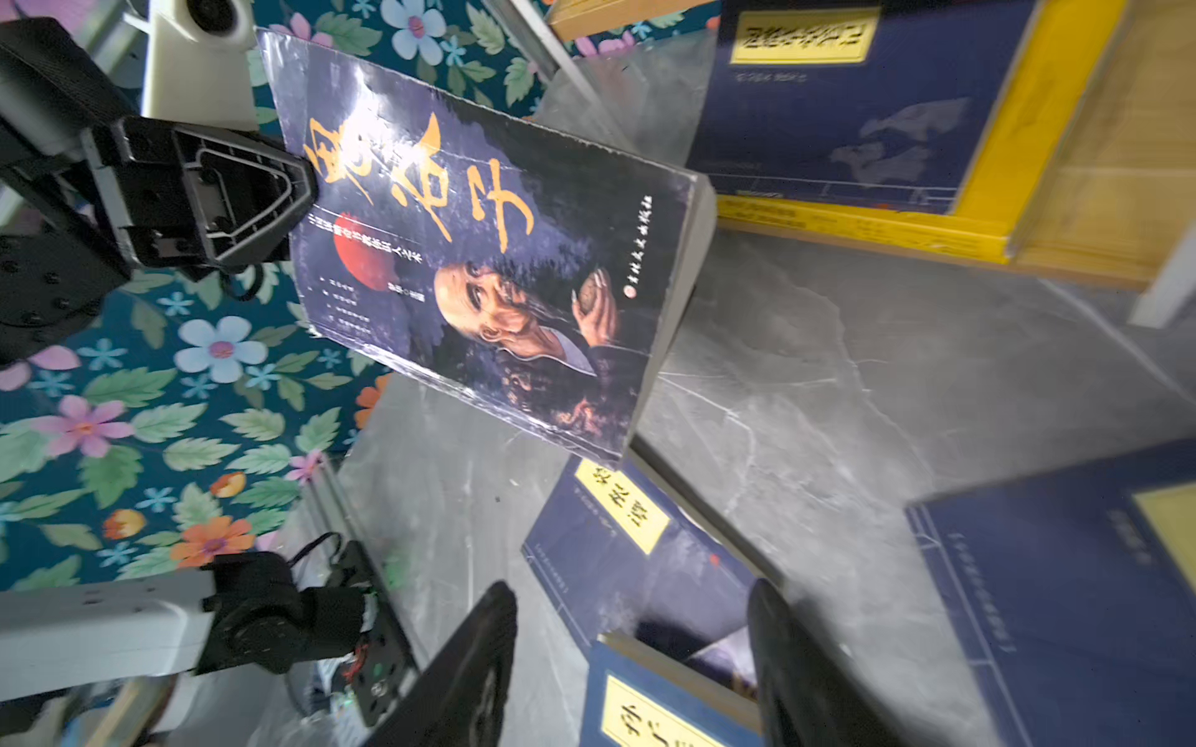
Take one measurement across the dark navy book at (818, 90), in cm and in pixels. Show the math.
Actual size ≈ 18.3 cm
Edges: (710, 81), (998, 107)
Size in the image = √((998 - 710)² + (107 - 81)²) = 289 px
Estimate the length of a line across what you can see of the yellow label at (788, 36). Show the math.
Actual size ≈ 9.2 cm
Edges: (735, 38), (874, 35)
Size in the image = √((874 - 735)² + (38 - 35)²) = 139 px
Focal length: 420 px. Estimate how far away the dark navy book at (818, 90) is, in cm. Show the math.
Distance from the camera = focal length · actual size / size in the image = 420 · 18.3 / 289 = 26.6 cm
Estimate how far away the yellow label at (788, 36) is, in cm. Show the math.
Distance from the camera = focal length · actual size / size in the image = 420 · 9.2 / 139 = 27.8 cm
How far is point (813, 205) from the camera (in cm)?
27.2
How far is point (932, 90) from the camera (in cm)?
24.2
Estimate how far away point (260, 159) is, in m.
0.215
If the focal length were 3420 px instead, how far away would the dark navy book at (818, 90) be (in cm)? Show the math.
Distance from the camera = focal length · actual size / size in the image = 3420 · 18.3 / 289 = 216.6 cm
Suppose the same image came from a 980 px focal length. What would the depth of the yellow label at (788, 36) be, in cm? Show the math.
Distance from the camera = focal length · actual size / size in the image = 980 · 9.2 / 139 = 64.9 cm
